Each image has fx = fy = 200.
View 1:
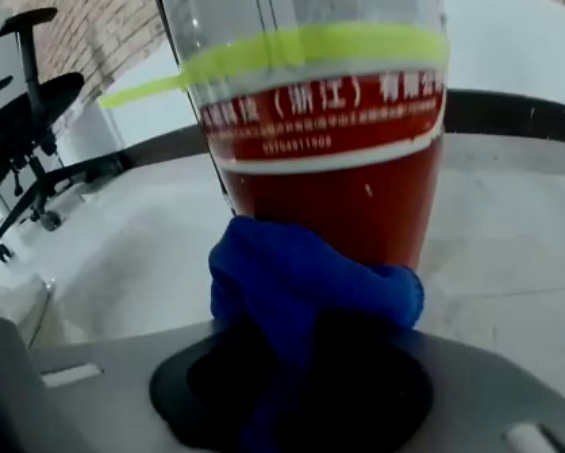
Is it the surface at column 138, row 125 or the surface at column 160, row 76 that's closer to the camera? The surface at column 160, row 76.
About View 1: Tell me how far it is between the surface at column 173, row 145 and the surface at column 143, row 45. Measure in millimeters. About 348 millimeters.
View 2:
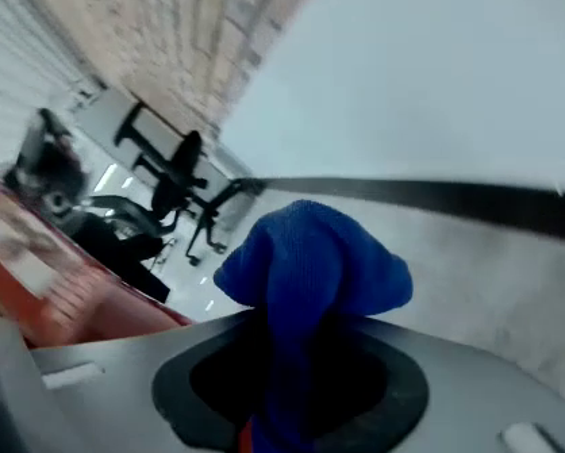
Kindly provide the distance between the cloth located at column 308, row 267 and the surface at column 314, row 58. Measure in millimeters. About 290 millimeters.
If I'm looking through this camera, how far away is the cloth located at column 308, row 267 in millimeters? About 90 millimeters.
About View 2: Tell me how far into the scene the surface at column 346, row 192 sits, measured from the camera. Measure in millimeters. About 488 millimeters.
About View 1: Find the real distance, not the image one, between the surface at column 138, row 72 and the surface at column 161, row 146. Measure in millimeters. About 267 millimeters.
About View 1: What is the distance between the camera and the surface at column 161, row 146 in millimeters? About 600 millimeters.
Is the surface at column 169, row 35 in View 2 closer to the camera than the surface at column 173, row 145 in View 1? Yes.
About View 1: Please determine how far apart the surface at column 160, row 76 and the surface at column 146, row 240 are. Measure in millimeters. About 531 millimeters.
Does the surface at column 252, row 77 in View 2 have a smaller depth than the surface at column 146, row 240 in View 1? No.
